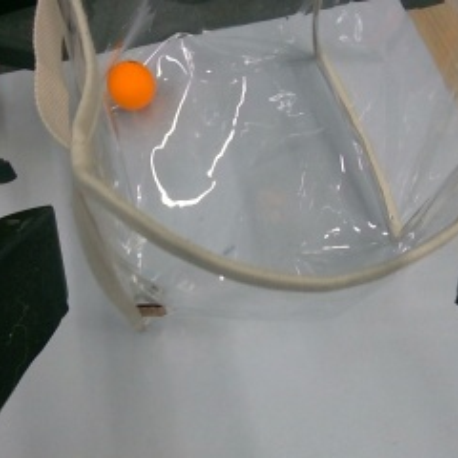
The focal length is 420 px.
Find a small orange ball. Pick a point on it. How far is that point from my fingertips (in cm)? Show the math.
Where the fingertips would meet: pixel (264, 260), depth ≈ 11.2 cm
Small orange ball: pixel (130, 79), depth ≈ 34.3 cm
Ahead = object depth - fingertip depth = 34.3 - 11.2 = 23.1 cm
Right of the fingertips ≈ -9.2 cm
Down from the fingertips ≈ -13.4 cm
Straight-line distance = √(ahead² + right² + down²) = √(23.1² + (-9.2)² + (-13.4)²) = 28.2 cm
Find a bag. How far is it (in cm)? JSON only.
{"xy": [317, 147], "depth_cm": 36.8}
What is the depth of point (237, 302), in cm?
32.5
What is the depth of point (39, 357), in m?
0.312
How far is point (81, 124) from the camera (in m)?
0.135
